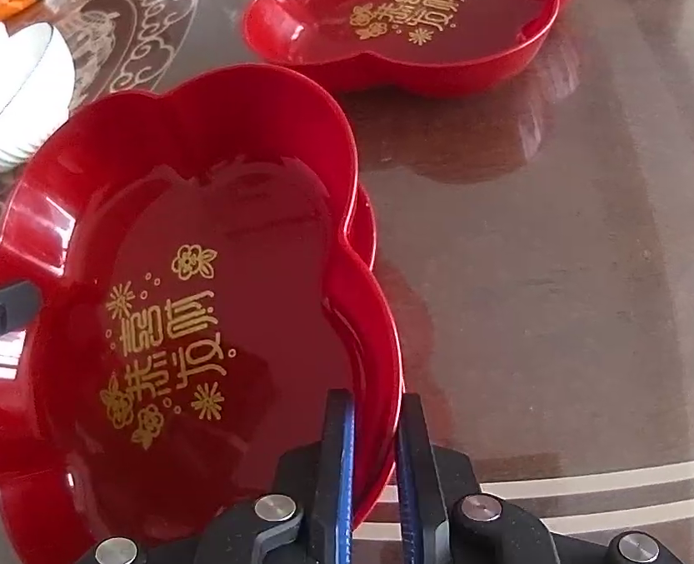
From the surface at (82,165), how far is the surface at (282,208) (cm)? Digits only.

9.0

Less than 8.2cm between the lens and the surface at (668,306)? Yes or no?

No

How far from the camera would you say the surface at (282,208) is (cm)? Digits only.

18.1

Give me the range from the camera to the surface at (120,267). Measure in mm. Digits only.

192

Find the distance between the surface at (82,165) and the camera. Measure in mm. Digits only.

191

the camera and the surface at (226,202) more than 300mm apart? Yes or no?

No

